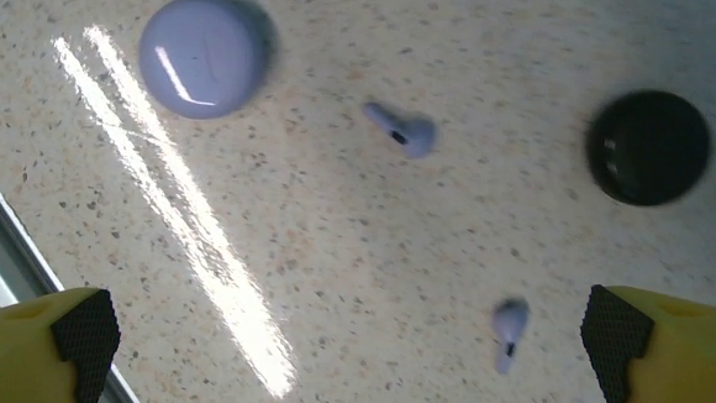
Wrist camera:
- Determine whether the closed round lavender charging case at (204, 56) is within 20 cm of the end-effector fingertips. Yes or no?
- Yes.
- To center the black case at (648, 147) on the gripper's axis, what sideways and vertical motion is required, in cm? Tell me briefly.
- Move 12.3 cm to the right and 2.0 cm down.
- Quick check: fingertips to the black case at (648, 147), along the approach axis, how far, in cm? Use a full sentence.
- The forward distance from the fingertips along the gripper's pointing direction to the black case at (648, 147) is 10.5 cm.
